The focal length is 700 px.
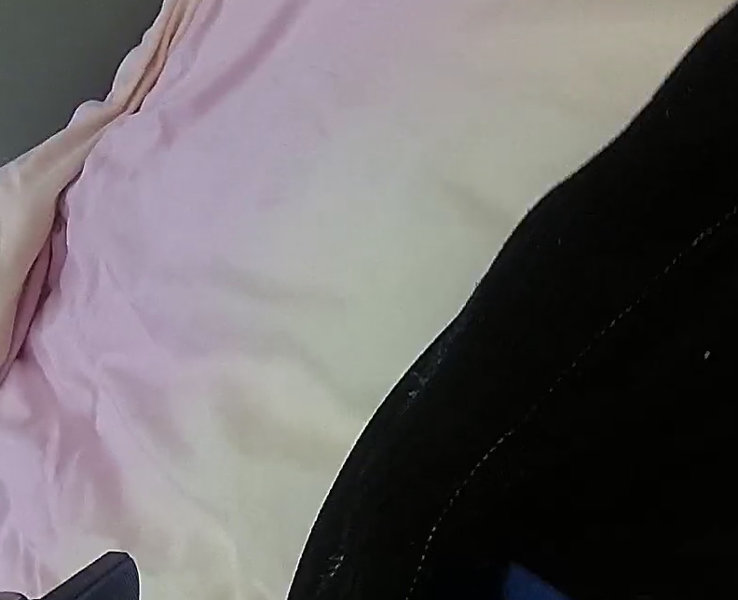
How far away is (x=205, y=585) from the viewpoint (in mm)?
297

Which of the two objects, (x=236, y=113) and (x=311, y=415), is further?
(x=236, y=113)

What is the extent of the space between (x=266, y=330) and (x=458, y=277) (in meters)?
0.11

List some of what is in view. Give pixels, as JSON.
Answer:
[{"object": "black pants", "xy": [735, 358]}]

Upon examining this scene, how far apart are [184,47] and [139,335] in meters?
0.27

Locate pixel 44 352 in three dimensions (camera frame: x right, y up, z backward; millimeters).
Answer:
(-288, -41, -563)

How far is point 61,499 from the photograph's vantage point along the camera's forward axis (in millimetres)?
439

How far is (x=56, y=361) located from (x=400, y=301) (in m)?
0.39

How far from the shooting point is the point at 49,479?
46.2 centimetres

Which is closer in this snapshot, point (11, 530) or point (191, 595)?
point (191, 595)

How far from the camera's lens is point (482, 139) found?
0.891 ft

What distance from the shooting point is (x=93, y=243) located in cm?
55.4

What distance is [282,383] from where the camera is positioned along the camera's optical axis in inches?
12.03

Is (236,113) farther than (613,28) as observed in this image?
Yes

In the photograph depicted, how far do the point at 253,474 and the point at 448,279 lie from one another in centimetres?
12.5

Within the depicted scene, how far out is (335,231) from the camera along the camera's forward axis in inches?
12.46

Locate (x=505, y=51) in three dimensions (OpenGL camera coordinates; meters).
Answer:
(0.059, 0.108, -0.281)

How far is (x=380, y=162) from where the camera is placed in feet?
1.02
